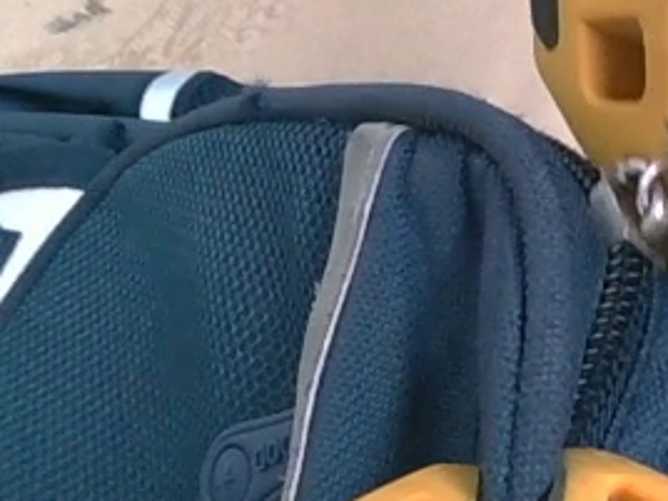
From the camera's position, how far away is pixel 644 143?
4.28 inches

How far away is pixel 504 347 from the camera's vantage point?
9.3 centimetres

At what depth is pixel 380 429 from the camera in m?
0.116

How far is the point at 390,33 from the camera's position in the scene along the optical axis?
0.440 m

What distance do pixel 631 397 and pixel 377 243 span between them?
0.128ft

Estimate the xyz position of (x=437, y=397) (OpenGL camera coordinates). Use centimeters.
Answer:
(1.2, -1.7, -11.4)

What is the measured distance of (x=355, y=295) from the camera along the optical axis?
0.400ft

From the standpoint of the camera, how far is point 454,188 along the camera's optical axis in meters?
0.124

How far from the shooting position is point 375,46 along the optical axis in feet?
1.427

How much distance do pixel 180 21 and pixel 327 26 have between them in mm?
71

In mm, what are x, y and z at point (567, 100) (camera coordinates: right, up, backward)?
(30, 19, -121)

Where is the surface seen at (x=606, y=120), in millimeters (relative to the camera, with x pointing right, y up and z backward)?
(33, 16, -114)

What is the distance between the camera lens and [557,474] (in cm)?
8.4

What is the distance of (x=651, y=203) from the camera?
10.5cm
